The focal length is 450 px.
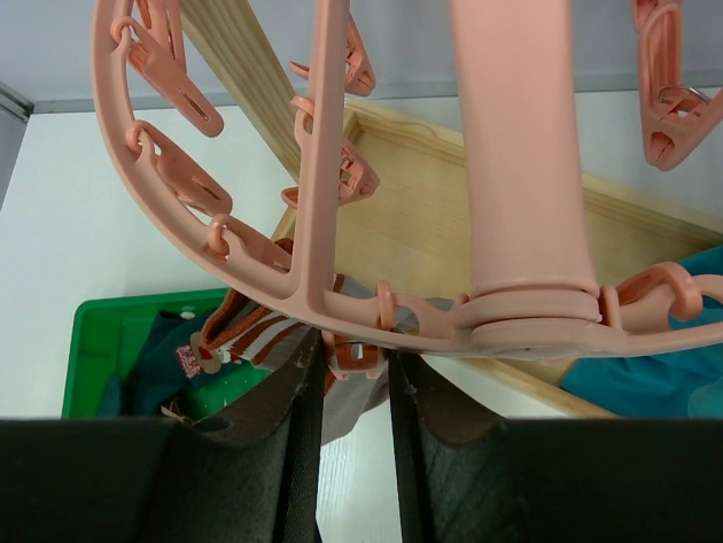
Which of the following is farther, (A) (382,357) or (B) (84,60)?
(B) (84,60)

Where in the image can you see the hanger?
(317,147)

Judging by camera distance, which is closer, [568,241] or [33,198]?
[568,241]

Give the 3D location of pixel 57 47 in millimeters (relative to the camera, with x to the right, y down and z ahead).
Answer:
(-422, -311, 618)

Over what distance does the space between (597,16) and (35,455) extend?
0.606 m

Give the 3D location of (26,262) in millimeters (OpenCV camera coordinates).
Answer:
(-493, -13, 652)

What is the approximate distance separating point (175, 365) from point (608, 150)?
57.6cm

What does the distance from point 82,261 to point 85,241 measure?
29 mm

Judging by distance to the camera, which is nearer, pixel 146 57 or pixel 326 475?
pixel 146 57

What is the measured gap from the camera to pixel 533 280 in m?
0.108

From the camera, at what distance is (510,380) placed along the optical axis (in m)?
0.451

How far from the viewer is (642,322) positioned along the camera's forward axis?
0.113 m

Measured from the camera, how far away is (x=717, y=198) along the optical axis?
494 mm

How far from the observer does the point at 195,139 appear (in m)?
0.655

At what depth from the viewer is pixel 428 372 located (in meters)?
0.102

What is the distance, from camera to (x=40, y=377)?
1.956 ft

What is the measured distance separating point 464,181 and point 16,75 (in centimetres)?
69.7

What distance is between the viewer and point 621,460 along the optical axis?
1.26 inches
